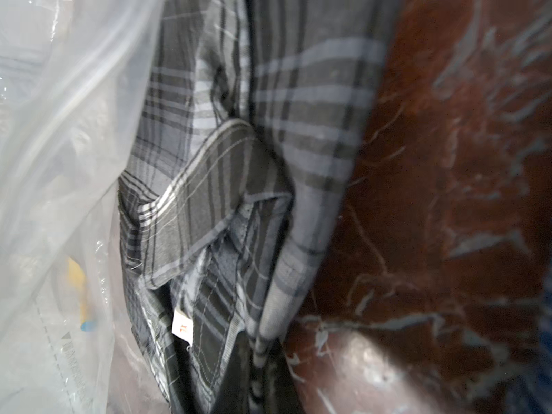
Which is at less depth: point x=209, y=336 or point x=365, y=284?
point x=365, y=284
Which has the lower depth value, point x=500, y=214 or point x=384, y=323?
point x=500, y=214
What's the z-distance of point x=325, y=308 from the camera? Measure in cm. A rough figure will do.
10
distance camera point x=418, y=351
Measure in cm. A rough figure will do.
8
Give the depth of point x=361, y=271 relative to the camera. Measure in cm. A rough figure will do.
9
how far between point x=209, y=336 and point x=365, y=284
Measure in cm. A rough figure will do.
9
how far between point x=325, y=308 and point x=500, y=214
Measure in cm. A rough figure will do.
7
